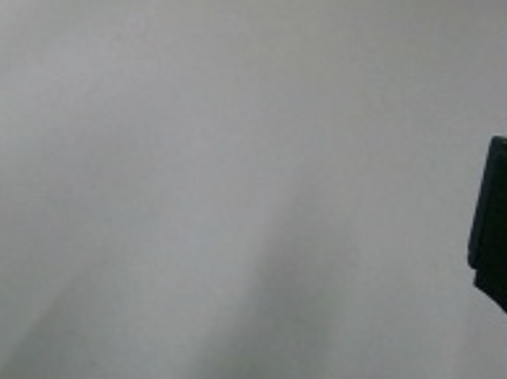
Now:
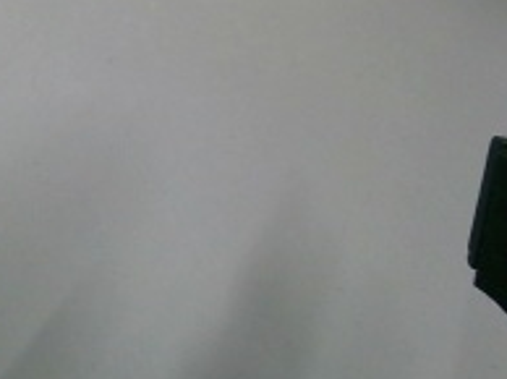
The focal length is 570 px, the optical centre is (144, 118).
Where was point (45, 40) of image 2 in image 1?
[53, 18]
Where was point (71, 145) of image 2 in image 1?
[80, 123]
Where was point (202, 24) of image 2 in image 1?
[212, 1]
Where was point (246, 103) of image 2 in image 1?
[257, 79]
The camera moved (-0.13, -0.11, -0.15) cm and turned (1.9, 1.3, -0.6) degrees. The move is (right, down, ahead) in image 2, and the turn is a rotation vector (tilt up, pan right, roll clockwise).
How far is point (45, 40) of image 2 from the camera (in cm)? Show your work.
In image 1: (53, 18)
Lens distortion: small
Corrected for the turn = (53, 18) rotated by (-1.9, -1.3, 0.6) degrees = (41, 36)
Disparity in x = 41 - 45 = -4 px, too small to triangulate
Estimated depth ≈ 20.0 cm
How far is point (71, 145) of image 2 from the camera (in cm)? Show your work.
In image 1: (80, 123)
Lens distortion: small
Corrected for the turn = (80, 123) rotated by (-1.9, -1.3, 0.6) degrees = (67, 141)
Disparity in x = 67 - 71 = -4 px, too small to triangulate
Estimated depth ≈ 17.0 cm
